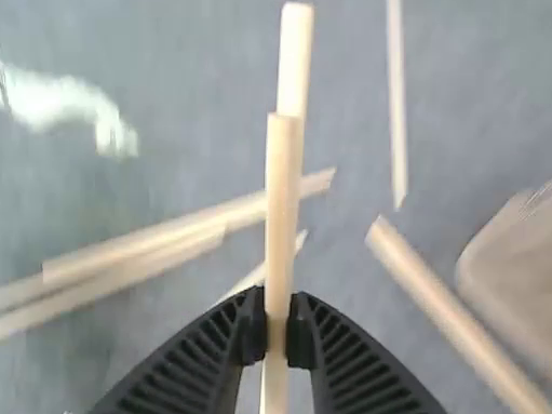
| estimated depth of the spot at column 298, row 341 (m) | 0.118 |
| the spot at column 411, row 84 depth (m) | 0.327 |
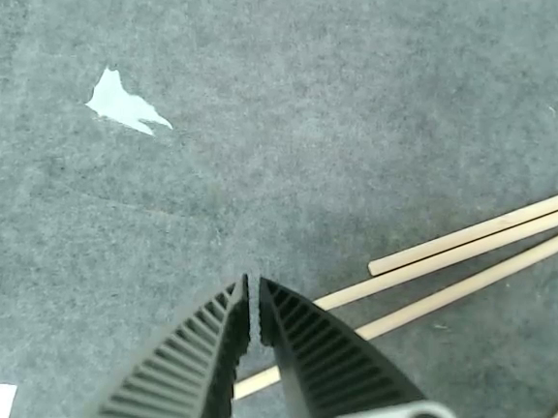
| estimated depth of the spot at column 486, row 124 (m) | 0.162 |
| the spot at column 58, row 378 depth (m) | 0.158 |
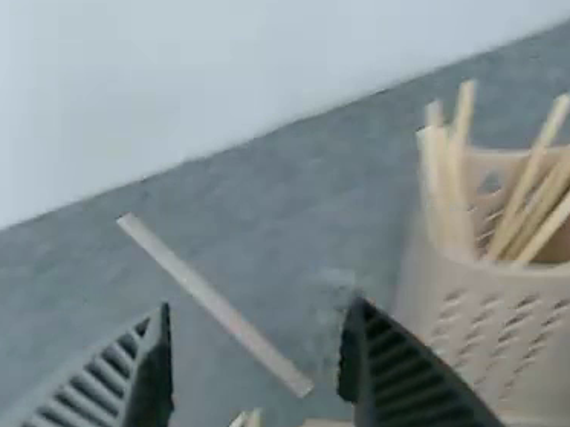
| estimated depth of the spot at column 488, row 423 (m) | 0.097 |
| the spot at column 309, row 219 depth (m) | 0.445 |
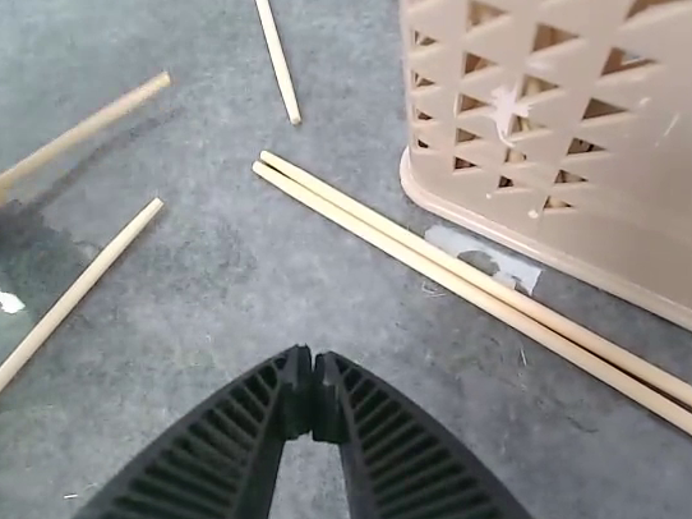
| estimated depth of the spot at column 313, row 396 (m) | 0.125 |
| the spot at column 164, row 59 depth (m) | 0.263 |
